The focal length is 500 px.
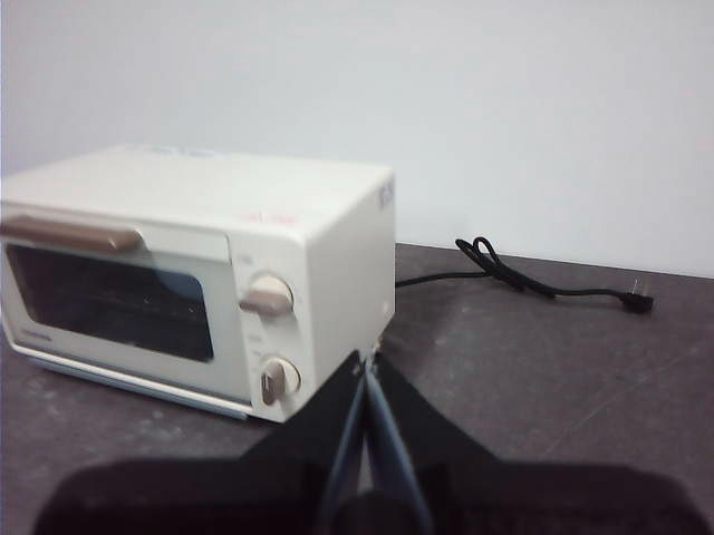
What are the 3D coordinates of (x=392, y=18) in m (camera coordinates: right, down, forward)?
(0.037, -0.349, 0.712)

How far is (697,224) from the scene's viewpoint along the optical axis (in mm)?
703

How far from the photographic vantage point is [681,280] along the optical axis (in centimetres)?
71.7

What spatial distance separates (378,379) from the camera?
111 millimetres

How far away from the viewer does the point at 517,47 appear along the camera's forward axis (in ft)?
2.23

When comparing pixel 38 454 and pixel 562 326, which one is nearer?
pixel 38 454

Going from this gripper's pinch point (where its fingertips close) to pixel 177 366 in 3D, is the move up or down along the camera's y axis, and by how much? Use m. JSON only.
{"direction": "down", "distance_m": 0.065}

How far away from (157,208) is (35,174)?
0.20m

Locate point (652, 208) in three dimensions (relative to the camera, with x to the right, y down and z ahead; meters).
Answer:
(0.403, -0.080, 0.713)

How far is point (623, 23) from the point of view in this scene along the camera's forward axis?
2.073ft

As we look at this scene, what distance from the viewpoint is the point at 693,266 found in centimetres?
72.9

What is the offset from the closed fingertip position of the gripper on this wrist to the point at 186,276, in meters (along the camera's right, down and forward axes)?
(-0.143, -0.017, 0.269)

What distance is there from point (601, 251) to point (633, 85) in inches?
9.34

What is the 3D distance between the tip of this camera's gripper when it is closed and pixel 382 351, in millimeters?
445

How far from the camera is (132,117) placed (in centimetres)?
91.0

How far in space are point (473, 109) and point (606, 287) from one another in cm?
31.3

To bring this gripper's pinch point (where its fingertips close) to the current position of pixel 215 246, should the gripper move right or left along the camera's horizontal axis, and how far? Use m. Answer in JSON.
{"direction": "left", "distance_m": 0.112}

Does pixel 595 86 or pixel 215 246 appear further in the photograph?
pixel 595 86

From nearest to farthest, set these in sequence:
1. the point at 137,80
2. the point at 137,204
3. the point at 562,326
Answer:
the point at 137,204 < the point at 562,326 < the point at 137,80

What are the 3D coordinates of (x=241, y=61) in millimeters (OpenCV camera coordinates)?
(-198, -325, 803)

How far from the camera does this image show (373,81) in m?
0.76

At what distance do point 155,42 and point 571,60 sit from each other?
2.113ft

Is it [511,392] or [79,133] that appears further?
[79,133]

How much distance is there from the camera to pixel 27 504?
0.39 m

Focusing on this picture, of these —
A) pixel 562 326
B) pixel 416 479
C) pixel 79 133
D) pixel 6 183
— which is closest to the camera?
pixel 416 479

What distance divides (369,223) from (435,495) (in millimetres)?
400

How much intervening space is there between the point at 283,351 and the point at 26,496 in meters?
0.24
